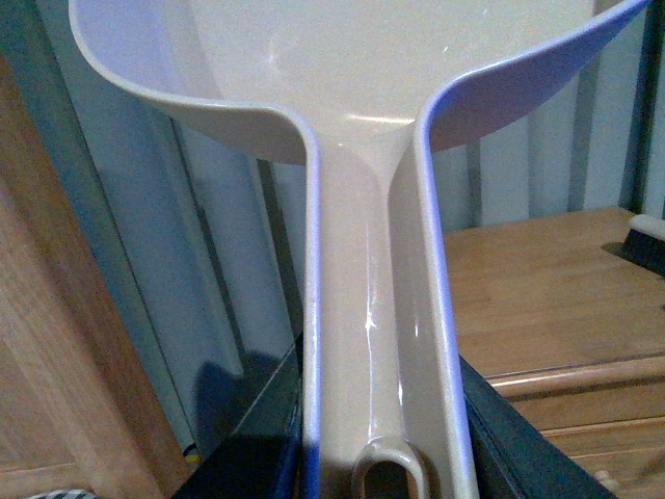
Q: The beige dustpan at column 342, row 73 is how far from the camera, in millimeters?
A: 180
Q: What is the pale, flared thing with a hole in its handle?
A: It looks like a plastic dustpan.
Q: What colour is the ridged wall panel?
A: Pale blue-grey
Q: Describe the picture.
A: A black gripper holds a pale dustpan by its handle in front of wooden furniture and a blue-grey ridged panel, with a dark bristly object resting on the wood at the right.
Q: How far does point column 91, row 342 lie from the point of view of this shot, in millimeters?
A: 333
